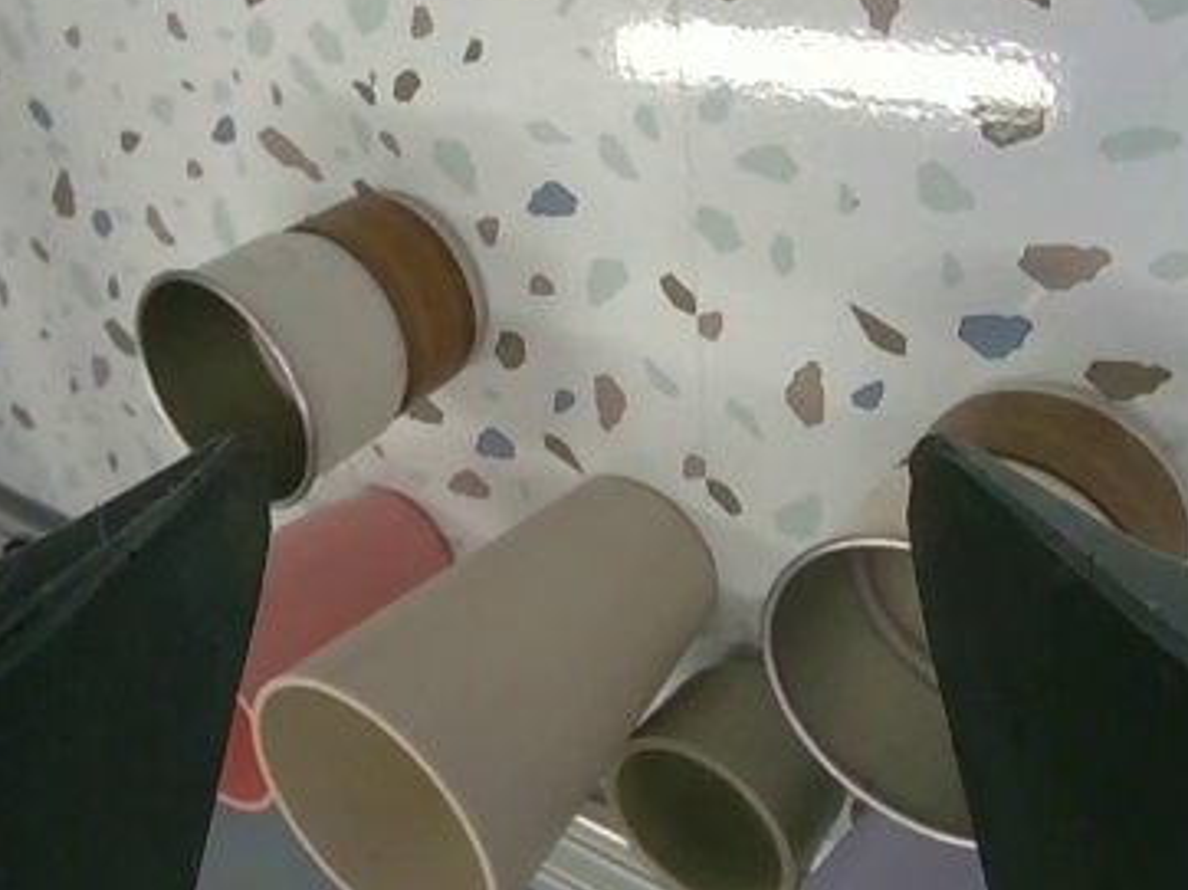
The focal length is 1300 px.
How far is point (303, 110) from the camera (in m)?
0.435
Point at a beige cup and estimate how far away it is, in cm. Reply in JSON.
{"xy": [434, 750], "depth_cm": 30.9}
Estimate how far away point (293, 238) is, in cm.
38.9
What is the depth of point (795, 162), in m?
0.330
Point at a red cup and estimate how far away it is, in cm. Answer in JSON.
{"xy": [356, 553], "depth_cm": 46.1}
